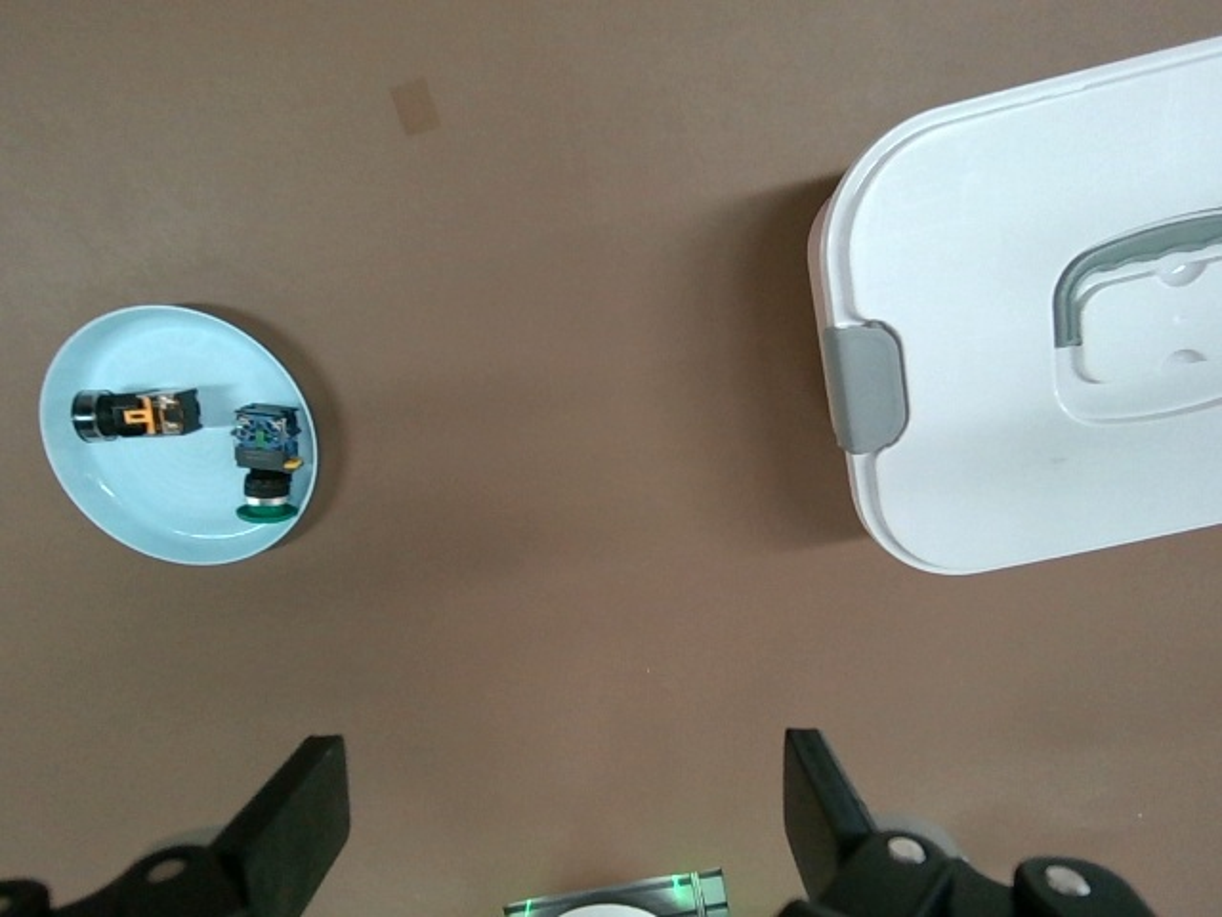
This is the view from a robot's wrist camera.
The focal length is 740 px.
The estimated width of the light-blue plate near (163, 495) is 186mm.
